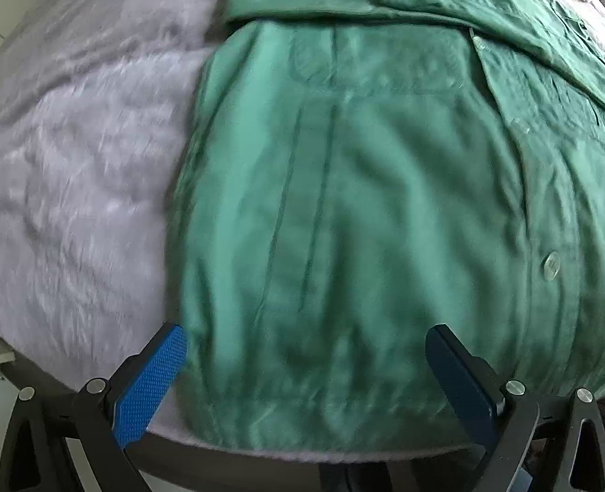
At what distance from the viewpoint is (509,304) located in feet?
0.425

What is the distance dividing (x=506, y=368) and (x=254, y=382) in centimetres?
14.9

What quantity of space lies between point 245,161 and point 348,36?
0.478 feet

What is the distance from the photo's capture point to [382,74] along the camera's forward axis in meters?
0.179

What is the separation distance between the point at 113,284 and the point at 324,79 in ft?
0.691

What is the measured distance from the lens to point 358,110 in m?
0.170

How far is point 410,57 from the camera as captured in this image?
0.182m

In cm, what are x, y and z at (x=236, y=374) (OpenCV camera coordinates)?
(-3.7, 7.3, 14.6)

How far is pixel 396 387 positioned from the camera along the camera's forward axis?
0.442 feet

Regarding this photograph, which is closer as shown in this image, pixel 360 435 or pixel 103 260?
pixel 360 435

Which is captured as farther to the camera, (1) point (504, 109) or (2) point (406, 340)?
(1) point (504, 109)

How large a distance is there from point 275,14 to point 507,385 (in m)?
0.290

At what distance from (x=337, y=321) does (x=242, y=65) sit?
0.607ft

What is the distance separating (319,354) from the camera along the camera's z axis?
0.144m

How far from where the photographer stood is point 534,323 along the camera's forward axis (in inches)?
4.93

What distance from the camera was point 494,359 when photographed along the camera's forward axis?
4.94 inches

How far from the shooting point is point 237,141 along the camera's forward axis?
0.541 feet

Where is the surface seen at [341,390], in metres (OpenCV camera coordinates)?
(0.021, 0.078, 0.140)

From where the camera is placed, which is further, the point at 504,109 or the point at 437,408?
the point at 504,109

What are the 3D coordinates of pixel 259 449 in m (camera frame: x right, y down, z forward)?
(-0.028, 0.133, 0.150)

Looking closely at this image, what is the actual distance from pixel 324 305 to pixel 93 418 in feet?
0.396
